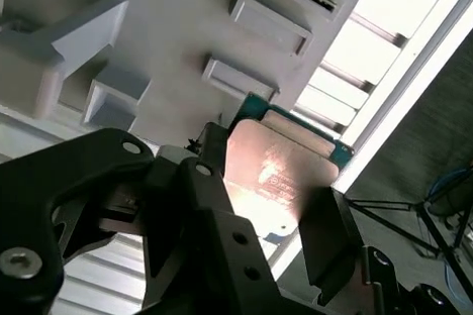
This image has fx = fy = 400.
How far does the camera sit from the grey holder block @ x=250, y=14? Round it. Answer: Approximately 27 cm
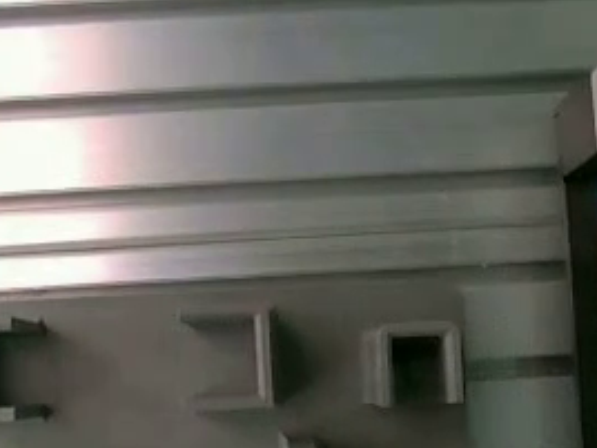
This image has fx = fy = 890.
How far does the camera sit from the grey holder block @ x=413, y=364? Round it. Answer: Approximately 35 cm
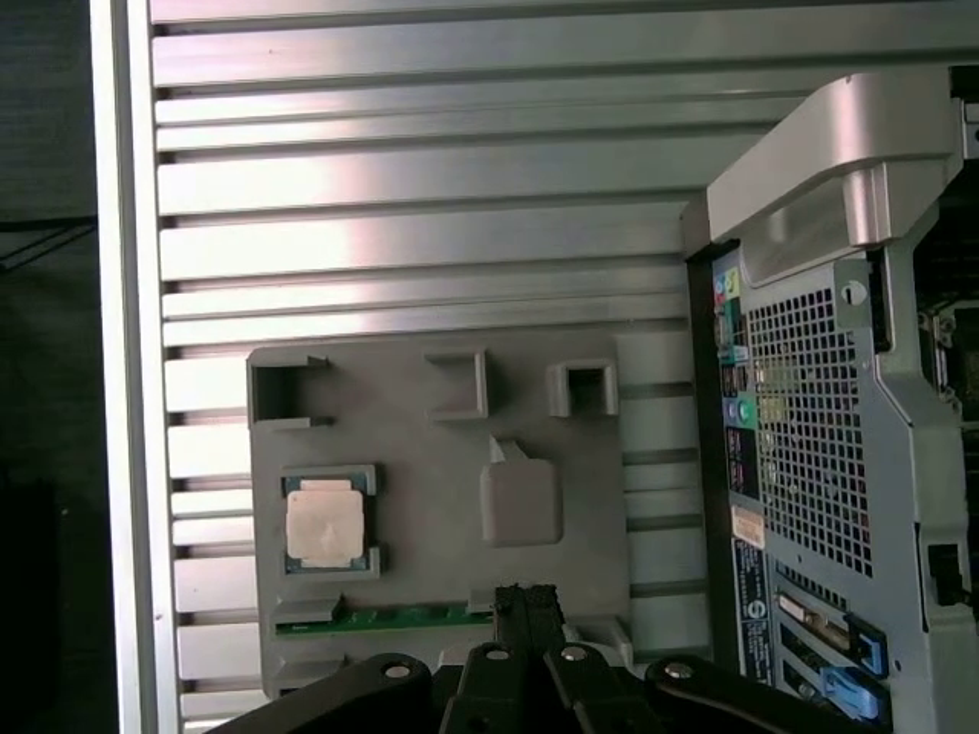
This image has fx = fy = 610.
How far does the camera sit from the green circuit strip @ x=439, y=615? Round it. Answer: Approximately 34 cm
